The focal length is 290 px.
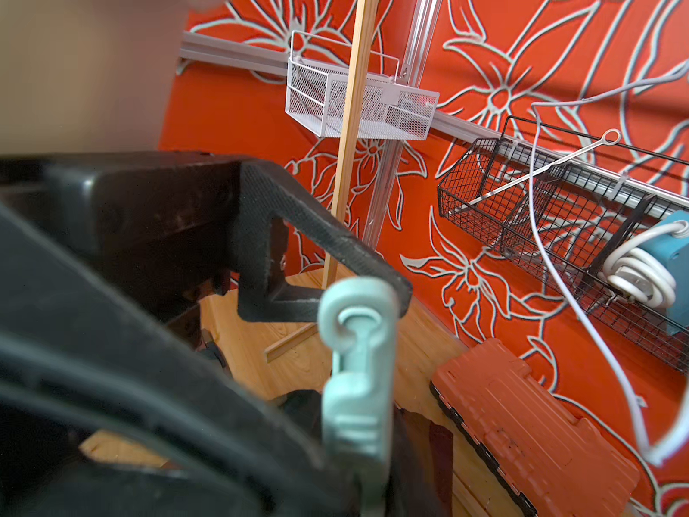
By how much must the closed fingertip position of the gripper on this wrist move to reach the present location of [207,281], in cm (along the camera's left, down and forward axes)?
(6.6, -3.9, 3.6)

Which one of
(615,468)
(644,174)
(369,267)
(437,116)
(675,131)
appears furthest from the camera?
(437,116)

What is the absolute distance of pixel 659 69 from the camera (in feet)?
1.13

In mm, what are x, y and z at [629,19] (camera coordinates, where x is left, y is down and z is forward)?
(-377, -293, 357)

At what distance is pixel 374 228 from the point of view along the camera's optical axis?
0.85 m

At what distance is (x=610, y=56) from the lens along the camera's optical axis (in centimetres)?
37.8

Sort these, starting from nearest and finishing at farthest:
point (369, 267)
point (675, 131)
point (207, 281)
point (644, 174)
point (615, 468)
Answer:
point (369, 267) → point (207, 281) → point (675, 131) → point (644, 174) → point (615, 468)

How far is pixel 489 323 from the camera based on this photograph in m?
0.61

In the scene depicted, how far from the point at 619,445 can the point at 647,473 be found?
0.134 ft

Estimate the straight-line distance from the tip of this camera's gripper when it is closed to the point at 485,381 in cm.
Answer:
49.4

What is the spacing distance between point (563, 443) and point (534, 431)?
0.04 meters

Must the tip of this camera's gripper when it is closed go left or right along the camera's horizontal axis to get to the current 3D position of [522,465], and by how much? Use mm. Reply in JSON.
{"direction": "right", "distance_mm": 242}

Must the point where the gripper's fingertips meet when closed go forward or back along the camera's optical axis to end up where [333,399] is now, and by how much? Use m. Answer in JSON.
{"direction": "back", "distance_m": 0.028}

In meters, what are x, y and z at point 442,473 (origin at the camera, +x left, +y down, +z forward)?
(-0.100, 0.203, 0.293)

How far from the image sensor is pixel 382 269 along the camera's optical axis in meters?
0.11

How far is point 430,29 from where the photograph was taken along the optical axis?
0.59m

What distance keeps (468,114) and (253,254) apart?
1.925 feet

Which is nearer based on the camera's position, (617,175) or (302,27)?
(617,175)

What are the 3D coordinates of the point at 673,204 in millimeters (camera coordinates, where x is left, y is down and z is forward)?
(-409, -62, 338)

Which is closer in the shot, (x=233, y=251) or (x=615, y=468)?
(x=233, y=251)

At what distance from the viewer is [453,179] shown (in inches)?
24.15

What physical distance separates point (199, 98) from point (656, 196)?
0.67m

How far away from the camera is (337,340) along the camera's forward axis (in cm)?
6.7

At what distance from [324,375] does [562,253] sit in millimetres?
455

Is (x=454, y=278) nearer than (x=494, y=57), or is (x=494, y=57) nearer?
(x=494, y=57)

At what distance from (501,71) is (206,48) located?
491mm

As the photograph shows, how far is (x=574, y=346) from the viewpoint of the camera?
485 mm
